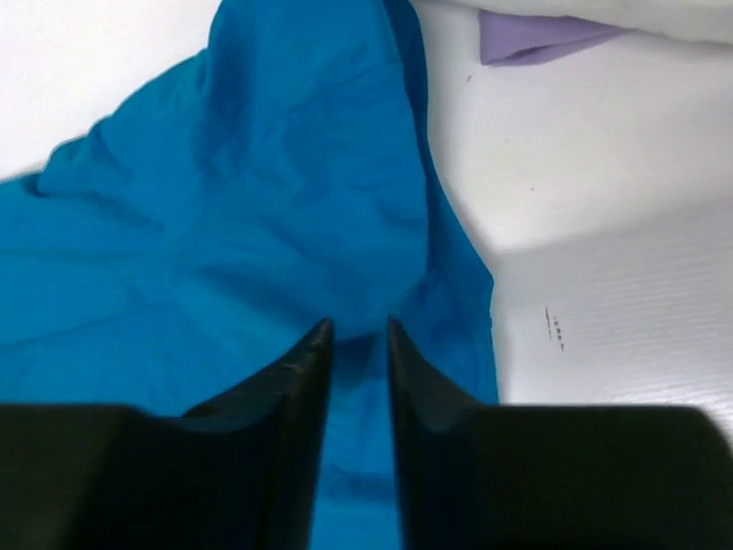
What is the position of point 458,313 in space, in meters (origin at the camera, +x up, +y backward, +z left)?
(-0.021, -0.226, -0.041)

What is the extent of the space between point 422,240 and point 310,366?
12.8cm

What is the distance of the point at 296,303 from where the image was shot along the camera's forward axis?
0.24 m

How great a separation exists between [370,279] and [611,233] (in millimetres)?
116

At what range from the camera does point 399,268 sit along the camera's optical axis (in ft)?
0.74

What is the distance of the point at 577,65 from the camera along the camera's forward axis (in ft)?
0.66

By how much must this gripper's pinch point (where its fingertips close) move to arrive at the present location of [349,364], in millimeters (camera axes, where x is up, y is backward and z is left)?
(-30, -88, 8)

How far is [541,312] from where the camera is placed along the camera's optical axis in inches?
8.63

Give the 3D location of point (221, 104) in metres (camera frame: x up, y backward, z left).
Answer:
(0.086, -0.231, 0.080)

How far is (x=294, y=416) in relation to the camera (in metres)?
0.09

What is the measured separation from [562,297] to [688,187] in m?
0.07

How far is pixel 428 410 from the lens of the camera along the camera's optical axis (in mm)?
77

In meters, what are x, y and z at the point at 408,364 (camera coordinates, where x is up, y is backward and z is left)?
(-0.022, -0.105, -0.007)

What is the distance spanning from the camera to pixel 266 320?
0.24m

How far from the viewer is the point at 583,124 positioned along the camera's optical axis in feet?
0.67

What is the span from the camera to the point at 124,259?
281mm

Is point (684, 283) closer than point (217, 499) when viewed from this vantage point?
No

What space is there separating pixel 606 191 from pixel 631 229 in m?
0.02

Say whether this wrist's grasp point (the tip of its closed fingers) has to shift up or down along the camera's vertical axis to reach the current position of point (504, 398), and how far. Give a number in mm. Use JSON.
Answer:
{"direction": "down", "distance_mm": 46}

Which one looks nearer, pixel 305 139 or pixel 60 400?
pixel 305 139

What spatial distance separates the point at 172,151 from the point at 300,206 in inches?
3.11

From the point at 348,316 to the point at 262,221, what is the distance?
0.07m

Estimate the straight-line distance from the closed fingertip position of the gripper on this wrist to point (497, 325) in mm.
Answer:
103

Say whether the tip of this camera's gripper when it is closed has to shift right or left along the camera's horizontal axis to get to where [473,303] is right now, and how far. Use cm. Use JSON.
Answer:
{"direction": "right", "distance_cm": 5.4}

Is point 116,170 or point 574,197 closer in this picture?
point 574,197

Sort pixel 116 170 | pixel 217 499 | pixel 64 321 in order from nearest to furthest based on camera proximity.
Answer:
pixel 217 499 → pixel 116 170 → pixel 64 321

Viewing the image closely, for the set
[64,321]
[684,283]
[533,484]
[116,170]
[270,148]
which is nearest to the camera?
[533,484]
